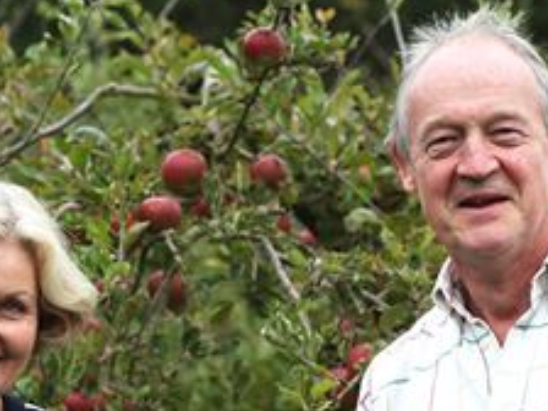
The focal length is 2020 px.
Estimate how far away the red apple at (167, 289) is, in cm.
368.4
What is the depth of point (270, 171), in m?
3.639
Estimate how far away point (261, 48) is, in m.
3.469
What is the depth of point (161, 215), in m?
3.412
